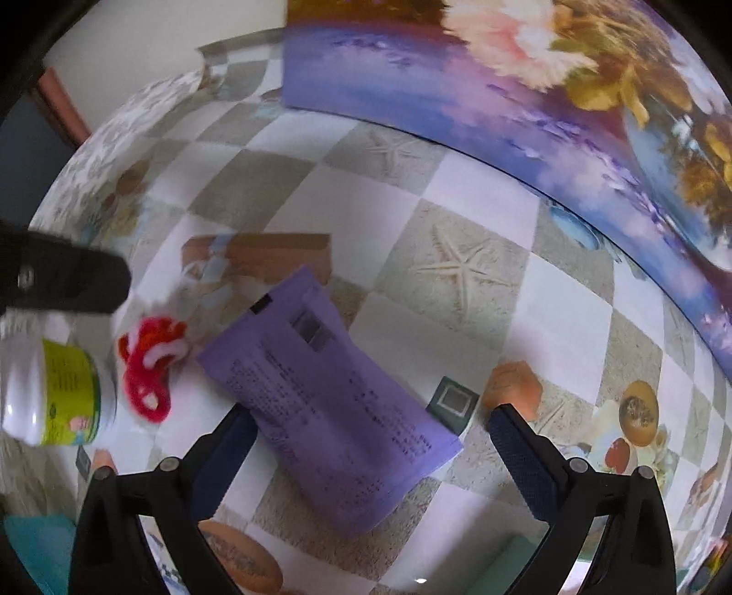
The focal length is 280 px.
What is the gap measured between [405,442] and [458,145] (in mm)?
172

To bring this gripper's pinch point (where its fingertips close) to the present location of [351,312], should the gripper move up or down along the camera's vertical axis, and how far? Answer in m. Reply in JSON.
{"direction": "up", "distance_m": 0.041}

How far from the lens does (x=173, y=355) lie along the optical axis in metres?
0.10

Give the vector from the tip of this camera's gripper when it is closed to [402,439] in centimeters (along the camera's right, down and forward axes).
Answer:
(1.1, 0.8, -2.9)

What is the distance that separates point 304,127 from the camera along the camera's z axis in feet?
0.53

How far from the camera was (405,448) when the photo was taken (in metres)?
0.10

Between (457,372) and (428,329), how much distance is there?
23 millimetres

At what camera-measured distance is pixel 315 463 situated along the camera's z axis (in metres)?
0.10

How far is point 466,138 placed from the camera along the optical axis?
14.2 cm

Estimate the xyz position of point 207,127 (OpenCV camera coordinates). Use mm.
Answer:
(-144, -172, 172)

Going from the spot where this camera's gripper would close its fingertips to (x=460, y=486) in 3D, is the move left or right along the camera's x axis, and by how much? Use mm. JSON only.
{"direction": "right", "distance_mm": 38}

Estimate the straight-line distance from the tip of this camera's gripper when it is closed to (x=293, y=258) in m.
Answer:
0.08

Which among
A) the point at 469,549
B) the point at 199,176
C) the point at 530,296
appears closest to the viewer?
the point at 469,549

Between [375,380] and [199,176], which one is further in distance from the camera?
[199,176]

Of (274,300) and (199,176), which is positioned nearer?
(274,300)

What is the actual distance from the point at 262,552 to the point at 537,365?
0.16 meters

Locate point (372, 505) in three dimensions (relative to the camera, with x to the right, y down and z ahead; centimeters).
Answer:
(0.0, 7.3, 9.6)

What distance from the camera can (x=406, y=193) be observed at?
0.14m

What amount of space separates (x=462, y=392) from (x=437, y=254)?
6.6 centimetres

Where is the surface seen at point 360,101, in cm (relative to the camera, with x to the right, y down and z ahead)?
(-0.7, -15.1, 14.9)

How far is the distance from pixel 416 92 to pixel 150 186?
0.690 feet

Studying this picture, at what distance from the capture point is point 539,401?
112mm

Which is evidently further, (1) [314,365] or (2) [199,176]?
(2) [199,176]

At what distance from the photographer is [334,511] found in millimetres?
95

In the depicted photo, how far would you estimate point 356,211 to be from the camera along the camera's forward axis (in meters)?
0.14

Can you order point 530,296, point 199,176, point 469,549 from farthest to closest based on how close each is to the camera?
1. point 199,176
2. point 530,296
3. point 469,549

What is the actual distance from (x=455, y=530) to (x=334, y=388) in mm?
87
